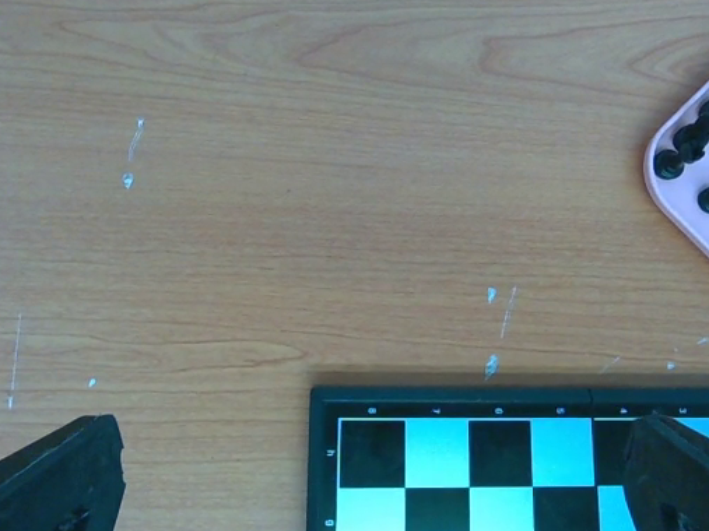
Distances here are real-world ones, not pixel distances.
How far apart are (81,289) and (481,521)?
0.759 feet

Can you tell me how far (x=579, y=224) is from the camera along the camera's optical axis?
0.990ft

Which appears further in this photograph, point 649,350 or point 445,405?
point 649,350

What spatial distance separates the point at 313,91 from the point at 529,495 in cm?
24.0

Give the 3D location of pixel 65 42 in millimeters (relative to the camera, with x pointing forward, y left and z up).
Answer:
(306, 162, 125)

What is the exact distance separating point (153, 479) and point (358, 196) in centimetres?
17.8

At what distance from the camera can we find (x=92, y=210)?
292 millimetres

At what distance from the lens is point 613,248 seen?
30.1 cm

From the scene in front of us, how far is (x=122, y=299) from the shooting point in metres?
0.286

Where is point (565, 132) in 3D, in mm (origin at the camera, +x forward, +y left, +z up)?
(310, -122, 77)

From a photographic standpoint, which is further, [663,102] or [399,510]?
[663,102]

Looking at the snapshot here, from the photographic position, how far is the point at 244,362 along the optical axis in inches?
11.17

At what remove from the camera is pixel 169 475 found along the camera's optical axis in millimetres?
274

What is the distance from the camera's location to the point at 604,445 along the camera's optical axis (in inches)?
10.59

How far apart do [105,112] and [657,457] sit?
1.004 feet

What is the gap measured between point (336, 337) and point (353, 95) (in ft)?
0.445

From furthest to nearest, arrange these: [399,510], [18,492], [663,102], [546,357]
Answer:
1. [663,102]
2. [546,357]
3. [399,510]
4. [18,492]

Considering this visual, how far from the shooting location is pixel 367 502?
0.260 metres

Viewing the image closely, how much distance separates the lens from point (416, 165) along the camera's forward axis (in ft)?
0.995

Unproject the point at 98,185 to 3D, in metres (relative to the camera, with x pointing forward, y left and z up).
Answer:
(0.294, 0.137, 0.043)

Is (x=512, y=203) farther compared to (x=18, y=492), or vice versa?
(x=512, y=203)

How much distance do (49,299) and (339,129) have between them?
0.177 m

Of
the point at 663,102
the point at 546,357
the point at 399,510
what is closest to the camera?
the point at 399,510
